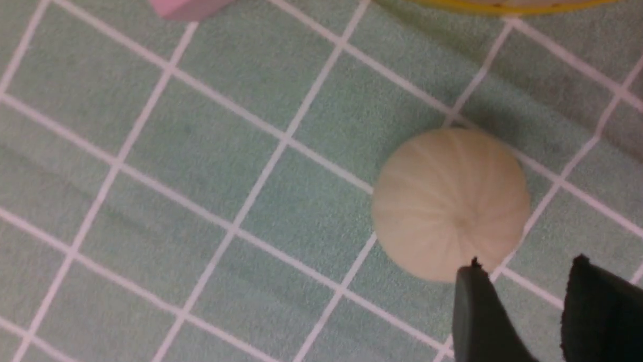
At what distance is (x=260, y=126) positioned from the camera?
190 mm

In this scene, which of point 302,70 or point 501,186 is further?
point 302,70

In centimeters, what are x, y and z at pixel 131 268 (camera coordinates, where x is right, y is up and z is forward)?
(-7.7, -3.6, 19.9)

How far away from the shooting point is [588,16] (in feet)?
0.589

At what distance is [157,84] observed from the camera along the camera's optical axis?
0.622 feet

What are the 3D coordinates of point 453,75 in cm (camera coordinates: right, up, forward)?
(5.1, 4.0, 18.4)

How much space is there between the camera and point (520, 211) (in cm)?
16.2

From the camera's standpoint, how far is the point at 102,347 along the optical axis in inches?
8.00

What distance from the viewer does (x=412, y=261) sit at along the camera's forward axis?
16.6 centimetres

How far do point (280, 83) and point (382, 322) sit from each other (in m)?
0.105

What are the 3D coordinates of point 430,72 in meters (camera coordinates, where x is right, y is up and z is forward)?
(0.042, 0.042, 0.184)

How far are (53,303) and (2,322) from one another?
0.024 metres

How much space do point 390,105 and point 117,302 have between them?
13.6cm

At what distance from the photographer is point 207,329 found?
20.1 cm

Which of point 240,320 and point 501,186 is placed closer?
point 501,186

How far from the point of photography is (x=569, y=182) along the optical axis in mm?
188

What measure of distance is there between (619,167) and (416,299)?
0.095m

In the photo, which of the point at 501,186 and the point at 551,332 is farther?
the point at 551,332

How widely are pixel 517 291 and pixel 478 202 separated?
0.063 metres

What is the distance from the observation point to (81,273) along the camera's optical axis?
0.656ft

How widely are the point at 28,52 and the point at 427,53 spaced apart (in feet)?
0.504
